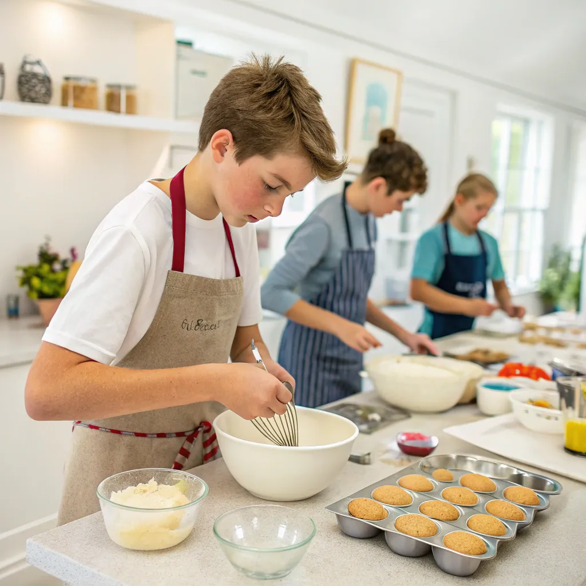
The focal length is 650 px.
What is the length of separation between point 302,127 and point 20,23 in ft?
6.63

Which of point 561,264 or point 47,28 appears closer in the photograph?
point 47,28

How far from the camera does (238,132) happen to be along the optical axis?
1.15m

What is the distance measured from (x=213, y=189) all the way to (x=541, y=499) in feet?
2.83

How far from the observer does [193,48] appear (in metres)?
3.29

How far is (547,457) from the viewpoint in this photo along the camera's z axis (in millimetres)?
1511

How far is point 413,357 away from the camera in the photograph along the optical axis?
2.21 meters

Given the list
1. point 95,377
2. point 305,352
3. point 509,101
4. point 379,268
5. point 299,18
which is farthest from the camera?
point 509,101

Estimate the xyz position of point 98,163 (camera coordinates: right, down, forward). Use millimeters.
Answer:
(-898, -596, 3016)

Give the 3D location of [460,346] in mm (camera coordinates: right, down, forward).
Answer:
(748, 238, 2908)

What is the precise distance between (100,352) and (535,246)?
6499 millimetres

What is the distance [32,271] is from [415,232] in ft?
10.3

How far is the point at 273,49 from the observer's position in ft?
12.3

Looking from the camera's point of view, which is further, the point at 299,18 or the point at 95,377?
the point at 299,18

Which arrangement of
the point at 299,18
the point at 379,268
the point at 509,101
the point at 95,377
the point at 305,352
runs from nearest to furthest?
the point at 95,377 → the point at 305,352 → the point at 299,18 → the point at 379,268 → the point at 509,101

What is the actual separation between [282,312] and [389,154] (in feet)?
2.26

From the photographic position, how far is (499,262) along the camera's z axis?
358 cm

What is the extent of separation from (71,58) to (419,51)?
2.68 m

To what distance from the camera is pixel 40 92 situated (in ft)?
8.41

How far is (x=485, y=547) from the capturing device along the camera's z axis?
1019 mm

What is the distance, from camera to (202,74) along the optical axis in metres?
3.03

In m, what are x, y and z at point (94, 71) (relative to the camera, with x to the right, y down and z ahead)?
(-0.89, -0.99, 2.93)

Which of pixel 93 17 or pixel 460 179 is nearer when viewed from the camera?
pixel 93 17
